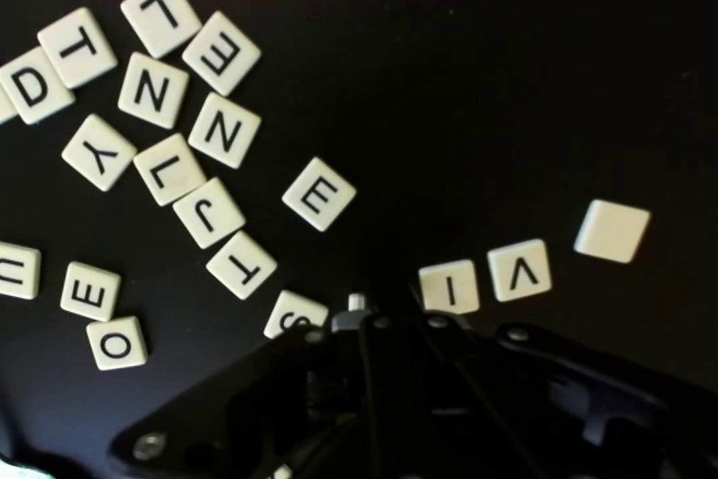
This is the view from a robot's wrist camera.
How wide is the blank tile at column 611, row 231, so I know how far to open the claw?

approx. 2.1 cm

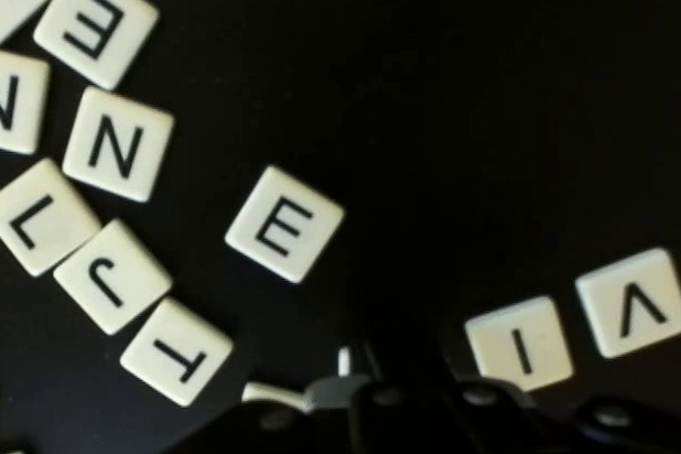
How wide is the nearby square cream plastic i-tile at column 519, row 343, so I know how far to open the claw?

approx. 2.0 cm

